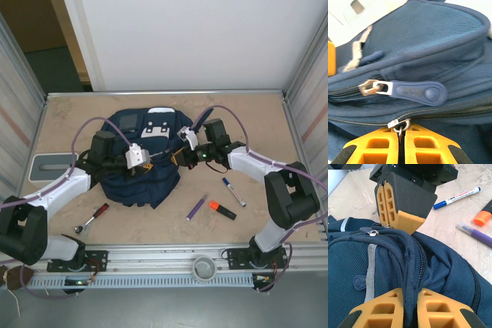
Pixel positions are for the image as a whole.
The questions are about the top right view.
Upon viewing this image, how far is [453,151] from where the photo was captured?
60mm

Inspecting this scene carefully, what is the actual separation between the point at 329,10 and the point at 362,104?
1.955 ft

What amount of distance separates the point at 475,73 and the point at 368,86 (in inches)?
2.76

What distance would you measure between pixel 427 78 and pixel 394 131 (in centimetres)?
3.8

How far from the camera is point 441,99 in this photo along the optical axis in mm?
76

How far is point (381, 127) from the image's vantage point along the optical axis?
85mm

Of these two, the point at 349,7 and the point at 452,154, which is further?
the point at 349,7

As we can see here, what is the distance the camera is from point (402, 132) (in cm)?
8.0

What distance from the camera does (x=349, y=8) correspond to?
0.446 meters

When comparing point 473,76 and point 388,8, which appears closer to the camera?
point 473,76

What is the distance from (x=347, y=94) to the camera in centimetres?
8.8

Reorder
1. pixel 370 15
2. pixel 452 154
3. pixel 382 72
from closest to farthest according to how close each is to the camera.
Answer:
pixel 452 154 → pixel 382 72 → pixel 370 15

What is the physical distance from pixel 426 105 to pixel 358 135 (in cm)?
5.6

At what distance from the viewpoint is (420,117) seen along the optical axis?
8.5cm

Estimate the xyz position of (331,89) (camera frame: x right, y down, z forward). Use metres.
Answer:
(-0.053, 0.005, 0.088)

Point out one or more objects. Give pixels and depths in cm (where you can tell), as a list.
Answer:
- zip slider [398,123]: 7.8 cm
- backpack [429,37]

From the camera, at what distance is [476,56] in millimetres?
94

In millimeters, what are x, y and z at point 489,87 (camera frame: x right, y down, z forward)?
(49, 3, 85)
